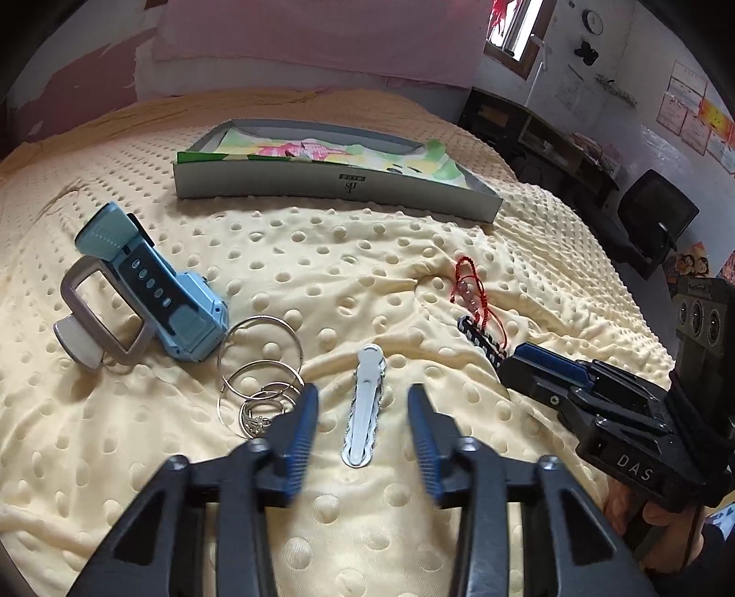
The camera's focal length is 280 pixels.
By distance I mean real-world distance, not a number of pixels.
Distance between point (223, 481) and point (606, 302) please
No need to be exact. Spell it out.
Four hundred fifty-six millimetres

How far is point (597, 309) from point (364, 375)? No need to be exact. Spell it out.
Two hundred eighty-seven millimetres

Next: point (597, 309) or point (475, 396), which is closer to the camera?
Point (475, 396)

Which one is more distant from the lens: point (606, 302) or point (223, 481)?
Point (606, 302)

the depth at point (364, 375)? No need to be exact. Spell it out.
One hundred thirty-three millimetres

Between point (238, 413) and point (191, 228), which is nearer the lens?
Point (238, 413)

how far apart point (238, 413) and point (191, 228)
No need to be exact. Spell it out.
One hundred forty-three millimetres

